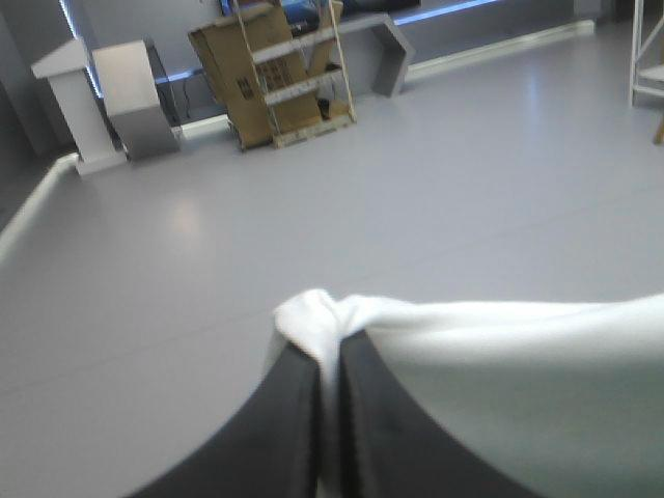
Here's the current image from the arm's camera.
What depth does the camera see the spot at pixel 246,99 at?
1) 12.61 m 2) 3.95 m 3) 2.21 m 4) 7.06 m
2
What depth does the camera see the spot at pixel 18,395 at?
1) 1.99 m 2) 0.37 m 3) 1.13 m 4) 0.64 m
1
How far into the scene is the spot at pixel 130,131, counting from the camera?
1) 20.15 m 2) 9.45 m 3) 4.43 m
3
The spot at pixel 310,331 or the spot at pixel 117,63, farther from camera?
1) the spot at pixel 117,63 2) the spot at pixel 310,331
1
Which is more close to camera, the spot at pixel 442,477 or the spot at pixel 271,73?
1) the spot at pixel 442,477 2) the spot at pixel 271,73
1
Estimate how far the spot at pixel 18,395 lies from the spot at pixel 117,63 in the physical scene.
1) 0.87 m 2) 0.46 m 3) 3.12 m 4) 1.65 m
3
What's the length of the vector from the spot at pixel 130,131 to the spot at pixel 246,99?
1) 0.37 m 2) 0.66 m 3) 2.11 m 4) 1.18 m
4
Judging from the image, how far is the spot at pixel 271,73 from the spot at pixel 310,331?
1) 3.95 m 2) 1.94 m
1
